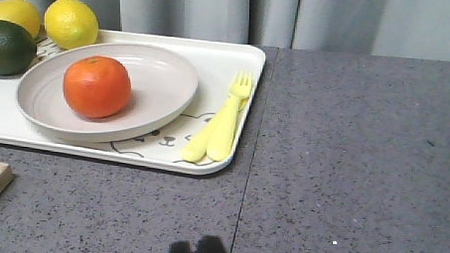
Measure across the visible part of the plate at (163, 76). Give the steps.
Actual span ≈ 19.5 cm
Edges: (17, 102), (198, 82)
Apparent span = √((198 − 17)² + (102 − 82)²) = 182 px
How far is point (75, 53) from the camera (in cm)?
60.3
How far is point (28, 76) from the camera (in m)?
0.555
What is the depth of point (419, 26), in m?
0.633
